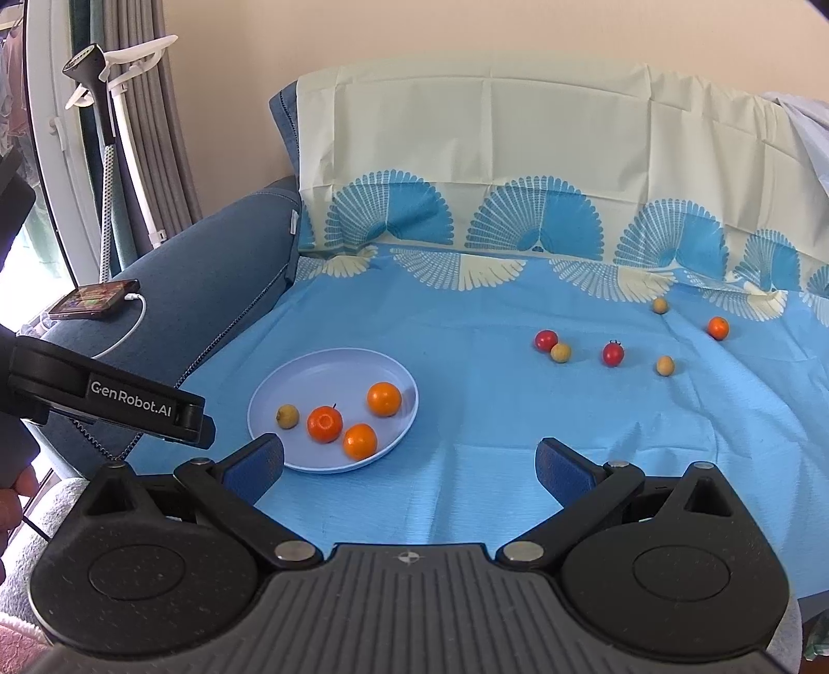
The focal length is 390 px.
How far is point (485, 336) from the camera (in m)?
0.53
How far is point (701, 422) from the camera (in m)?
0.35
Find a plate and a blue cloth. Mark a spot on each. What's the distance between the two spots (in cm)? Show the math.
Plate: pixel (338, 377), depth ~ 46.7 cm
Blue cloth: pixel (441, 333), depth ~ 54.1 cm
Offset in the image plane ~ 14.3 cm
Depth offset = 54.1 - 46.7 = 7.4 cm
Distance = sqrt(offset in the image plane**2 + depth offset**2) = sqrt(14.3**2 + 7.4**2) = 16.1 cm
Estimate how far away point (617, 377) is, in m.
0.44
